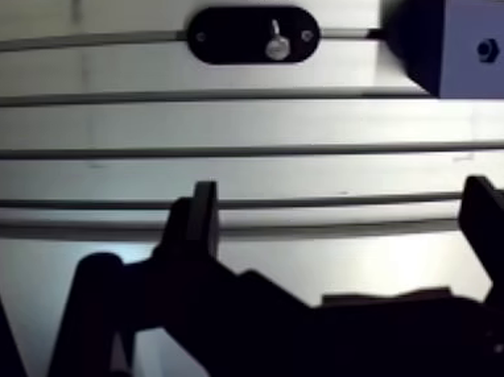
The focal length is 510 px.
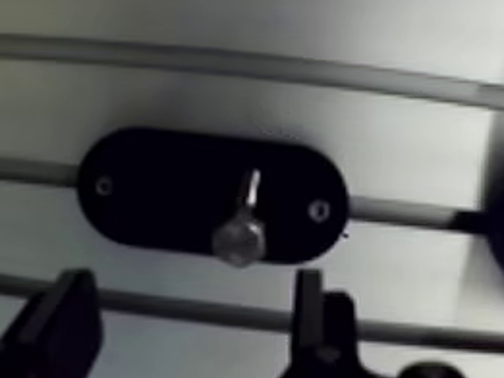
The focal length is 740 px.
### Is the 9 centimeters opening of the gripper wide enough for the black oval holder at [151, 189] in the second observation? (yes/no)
Yes.

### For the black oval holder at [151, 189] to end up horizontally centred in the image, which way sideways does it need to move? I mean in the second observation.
Right.

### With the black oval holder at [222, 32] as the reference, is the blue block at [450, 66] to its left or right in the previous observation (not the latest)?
Right.

